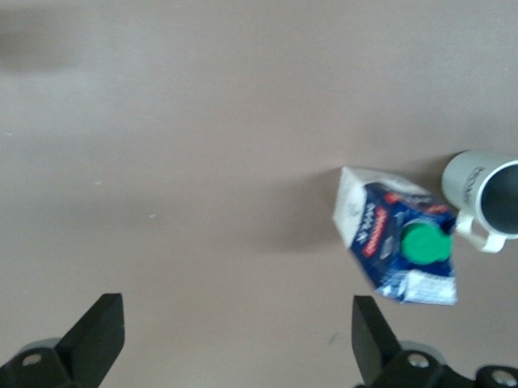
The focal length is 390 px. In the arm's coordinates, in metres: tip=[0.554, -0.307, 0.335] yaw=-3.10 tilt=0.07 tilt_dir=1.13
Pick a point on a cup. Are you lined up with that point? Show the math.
Cup: at (505, 192)
Spot straight below the gripper: (263, 179)
Offset right in the image ≈ 0.294 m
Offset up in the image ≈ -0.014 m
Image right, in the arm's axes = (cos(yaw), sin(yaw)) = (cos(-3.10), sin(-3.10)) = (-0.999, -0.042)
Image up, in the arm's axes = (-sin(yaw), cos(yaw)) = (0.042, -0.999)
Move = offset right × image right + offset up × image up = 0.294 × (-0.999, -0.042) + (-0.014) × (0.042, -0.999) = (-0.294, 0.002) m
Target = tip + move = (0.554, -0.307) + (-0.294, 0.002) = (0.260, -0.305) m
Length of the move = √((-0.294)² + 0.002²) = 0.294 m
Lined up (within 0.02 m)? 0.294 ≥ 0.02, so no
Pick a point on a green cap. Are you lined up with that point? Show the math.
Green cap: at (425, 242)
Spot straight below the gripper: (263, 179)
Offset right in the image ≈ 0.132 m
Offset up in the image ≈ -0.016 m
Image right, in the arm's axes = (cos(yaw), sin(yaw)) = (cos(-3.10), sin(-3.10)) = (-0.999, -0.042)
Image up, in the arm's axes = (-sin(yaw), cos(yaw)) = (0.042, -0.999)
Move = offset right × image right + offset up × image up = 0.132 × (-0.999, -0.042) + (-0.016) × (0.042, -0.999) = (-0.133, 0.010) m
Target = tip + move = (0.554, -0.307) + (-0.133, 0.010) = (0.421, -0.297) m
Length of the move = √((-0.133)² + 0.010²) = 0.133 m
Lined up (within 0.02 m)? 0.133 ≥ 0.02, so no
